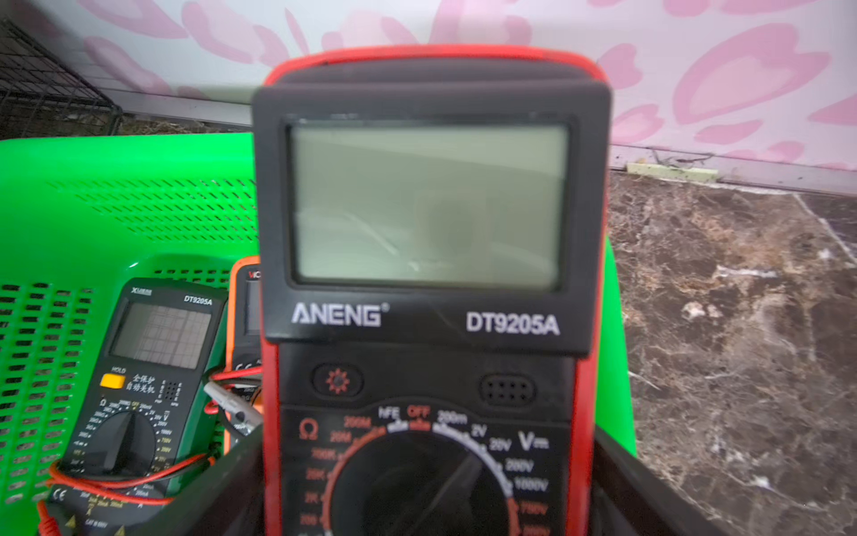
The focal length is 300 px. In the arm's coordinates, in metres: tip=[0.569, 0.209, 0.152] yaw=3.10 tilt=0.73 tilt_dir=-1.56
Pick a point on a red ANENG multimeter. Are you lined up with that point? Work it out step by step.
Red ANENG multimeter: pixel (432, 208)
Where the gripper would land if lowered vertically: (426, 440)
Gap right in the picture ≈ 0.003 m
Gap up in the picture ≈ 0.052 m
Picture right, in the arm's axes = (cos(yaw), sin(yaw)) = (cos(3.10), sin(3.10)) = (-0.999, 0.042)
Picture up, in the arm's axes = (-sin(yaw), cos(yaw)) = (-0.042, -0.999)
Move = gap right × picture right + gap up × picture up = 0.003 × (-0.999, 0.042) + 0.052 × (-0.042, -0.999) = (-0.005, -0.052) m
Goal = tip + move = (0.569, 0.209) + (-0.005, -0.052) = (0.564, 0.157) m
Distance to move = √((-0.005)² + (-0.052)²) = 0.052 m
Lined up (within 0.02 m)? 0.052 ≥ 0.02, so no
